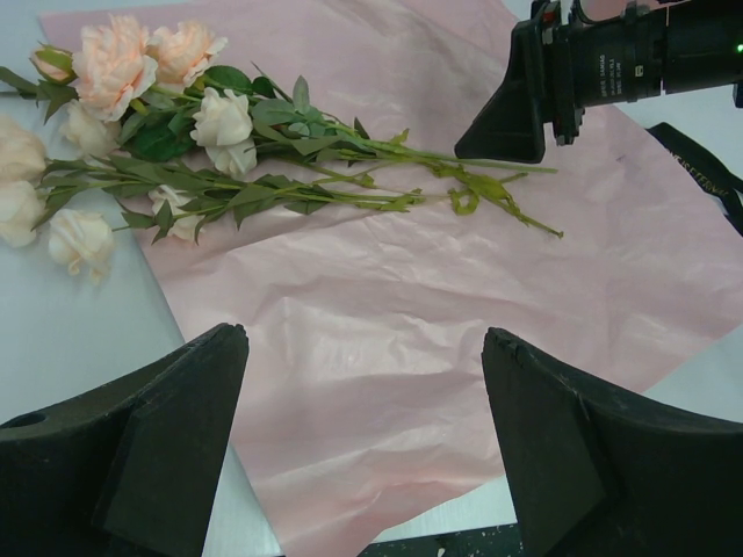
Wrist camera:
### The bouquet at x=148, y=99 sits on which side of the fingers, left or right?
Left, as far as I can tell.

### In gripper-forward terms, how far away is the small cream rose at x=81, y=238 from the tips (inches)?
About 4.7 inches along the axis.

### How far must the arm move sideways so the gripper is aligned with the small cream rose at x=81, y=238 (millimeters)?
176 millimeters to the left or so.

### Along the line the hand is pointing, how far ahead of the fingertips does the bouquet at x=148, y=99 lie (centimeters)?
23.3 centimeters in the pointing direction.

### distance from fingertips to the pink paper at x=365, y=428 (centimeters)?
20.2 centimeters, roughly.

